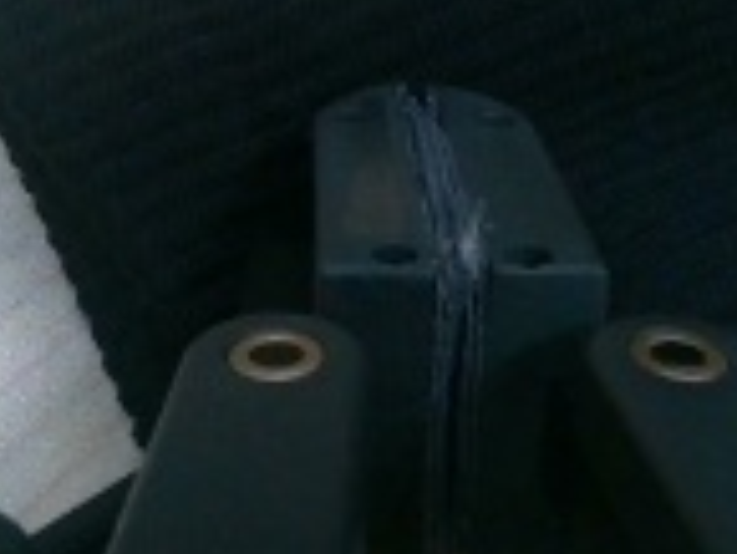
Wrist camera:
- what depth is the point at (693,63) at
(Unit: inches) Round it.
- Approx. 4in.
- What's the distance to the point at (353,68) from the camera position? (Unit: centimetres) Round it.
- Approx. 10cm.
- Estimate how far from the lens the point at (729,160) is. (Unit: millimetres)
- Approx. 109mm.
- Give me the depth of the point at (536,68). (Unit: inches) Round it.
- Approx. 4in.
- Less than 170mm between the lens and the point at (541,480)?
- Yes.
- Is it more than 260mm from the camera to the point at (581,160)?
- No.
